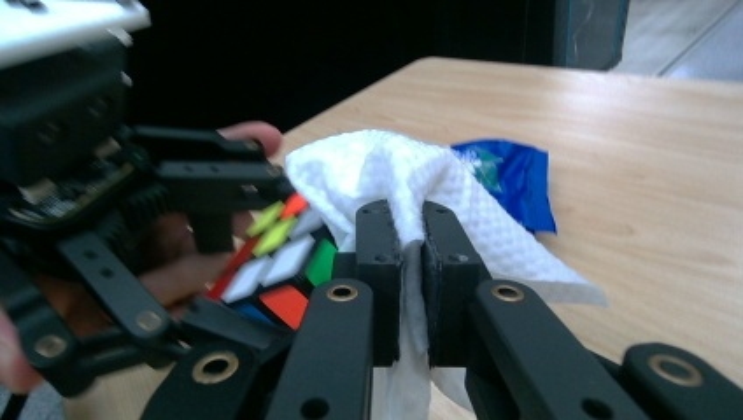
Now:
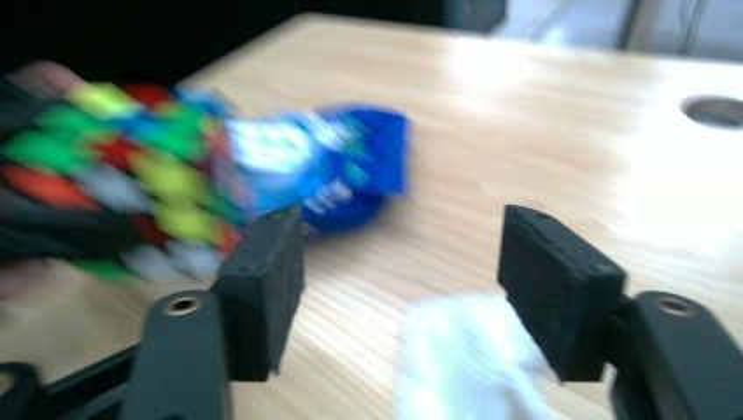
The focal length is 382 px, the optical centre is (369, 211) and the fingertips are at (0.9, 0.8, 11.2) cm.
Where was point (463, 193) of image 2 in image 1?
[610, 233]
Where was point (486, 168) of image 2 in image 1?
[628, 206]
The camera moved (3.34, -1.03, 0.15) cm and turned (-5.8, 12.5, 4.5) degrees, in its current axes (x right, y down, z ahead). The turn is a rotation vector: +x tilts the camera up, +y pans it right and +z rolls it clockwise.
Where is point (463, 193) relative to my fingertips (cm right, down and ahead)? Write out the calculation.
Same point in image 1: (610, 233)
Lens distortion: small
Without the rotation = (610, 233) rotated by (5.8, -12.5, -4.5) degrees = (506, 180)
Shift in x = 506 - 463 = 43 px
Pixels from centre = 506 - 369 = 137 px
Depth = (focal length * move right - pixels from centre * move ahead) / shift = (382 * 3.34 - 137 * 0.15) / 43 = (1275.88 - 20.55) / 43 = 1255.33 / 43 = 29.2 cm
Right of the camera = (x - centre x) * depth / focal length = (463 - 369) * 29.2 / 382 = 7.2 cm
Down from the camera = (y - centre y) * depth / focal length = (193 - 211) * 29.2 / 382 = -1.4 cm
From the fingertips = (right, down, depth) - fingertips = (7.2, -1.4, 29.2) - (0.9, 0.8, 11.2) = (6.3, -2.2, 18.0) cm
Between the fingers? no
